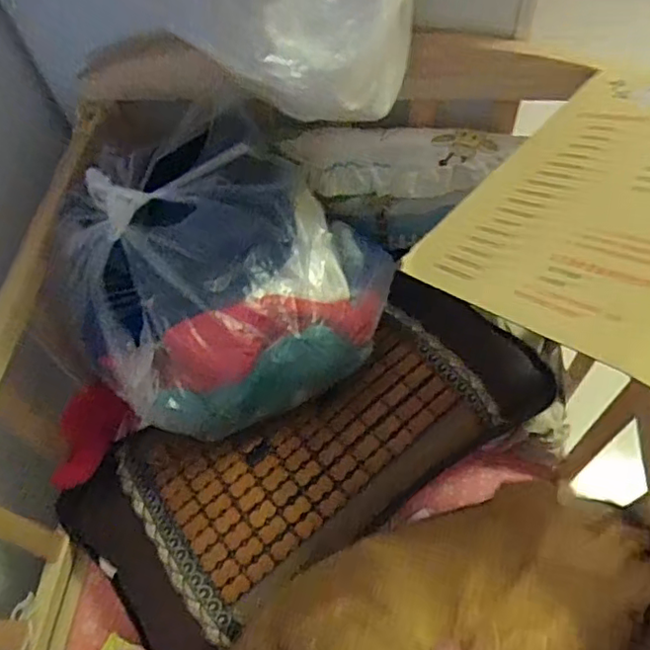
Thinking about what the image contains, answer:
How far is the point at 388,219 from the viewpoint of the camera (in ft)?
2.501

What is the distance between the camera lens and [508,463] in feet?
2.384

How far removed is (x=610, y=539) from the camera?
1.412ft

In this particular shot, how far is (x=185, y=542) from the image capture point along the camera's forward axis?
0.627 m

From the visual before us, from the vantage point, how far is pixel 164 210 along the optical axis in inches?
22.75

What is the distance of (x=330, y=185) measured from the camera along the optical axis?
0.713 metres

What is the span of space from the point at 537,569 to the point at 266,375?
0.961 feet

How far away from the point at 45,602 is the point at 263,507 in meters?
0.276

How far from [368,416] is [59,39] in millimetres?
576

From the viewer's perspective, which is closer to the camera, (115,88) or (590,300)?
(590,300)

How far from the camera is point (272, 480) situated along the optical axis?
640 millimetres

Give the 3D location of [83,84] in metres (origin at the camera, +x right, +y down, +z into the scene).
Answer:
(-0.273, -0.272, 0.680)

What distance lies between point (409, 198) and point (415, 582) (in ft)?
1.435

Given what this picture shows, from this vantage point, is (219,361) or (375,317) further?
(375,317)

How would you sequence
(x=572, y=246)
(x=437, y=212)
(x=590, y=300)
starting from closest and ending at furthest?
1. (x=590, y=300)
2. (x=572, y=246)
3. (x=437, y=212)

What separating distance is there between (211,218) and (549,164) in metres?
0.317

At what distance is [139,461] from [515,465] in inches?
17.50

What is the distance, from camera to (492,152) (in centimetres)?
66.7

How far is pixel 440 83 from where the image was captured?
62.4 cm

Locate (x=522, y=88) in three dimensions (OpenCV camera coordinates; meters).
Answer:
(0.204, -0.244, 0.621)

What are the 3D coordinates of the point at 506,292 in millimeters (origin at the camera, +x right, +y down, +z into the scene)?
(138, -24, 458)

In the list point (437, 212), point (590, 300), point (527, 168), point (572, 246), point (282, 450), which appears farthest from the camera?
point (437, 212)

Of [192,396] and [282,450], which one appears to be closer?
[192,396]
